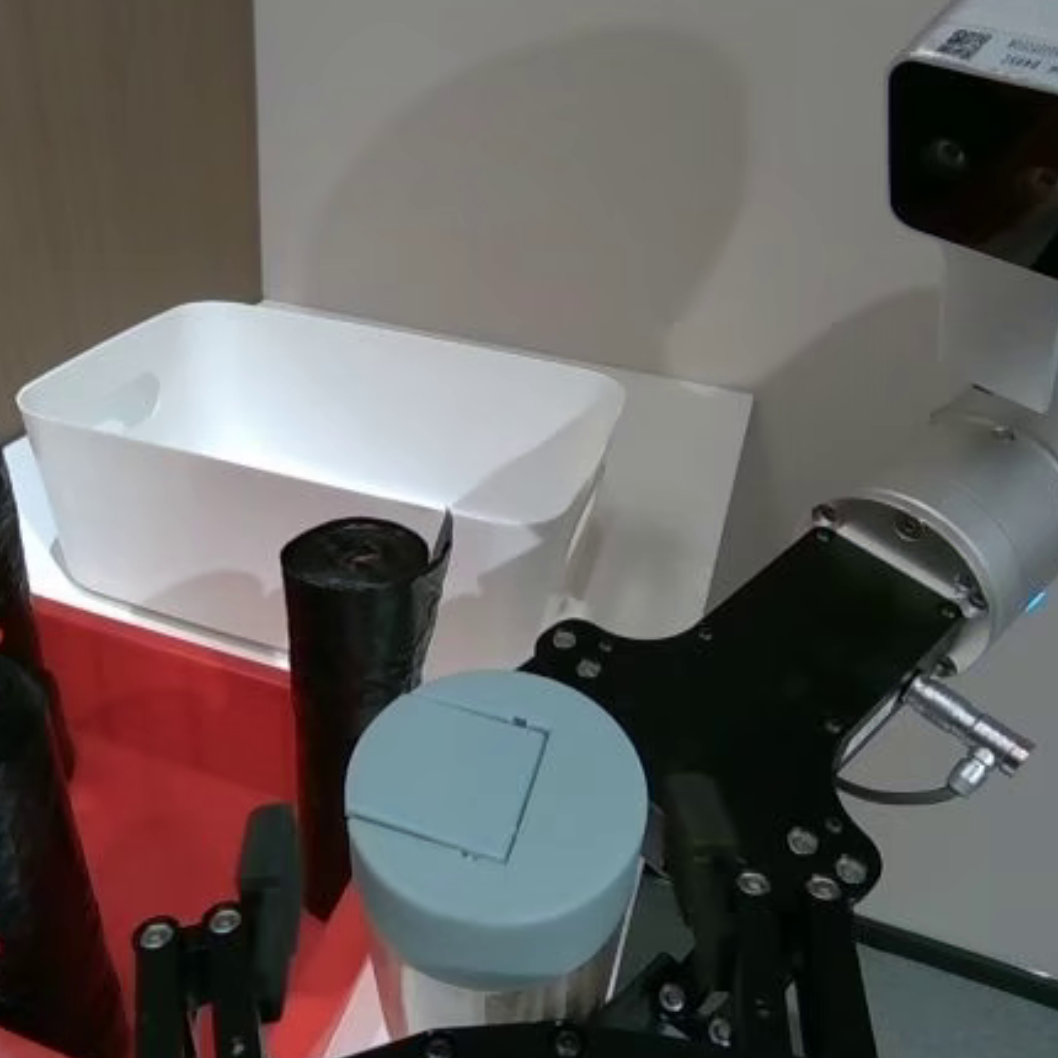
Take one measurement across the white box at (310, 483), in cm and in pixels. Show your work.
Real size ≈ 28.3 cm
Opposite edges: (24, 425), (574, 537)
Size in pixels = √((574 - 24)² + (537 - 425)²) = 561 px
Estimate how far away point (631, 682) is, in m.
0.226
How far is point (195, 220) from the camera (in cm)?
86.9
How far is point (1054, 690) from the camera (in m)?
0.930
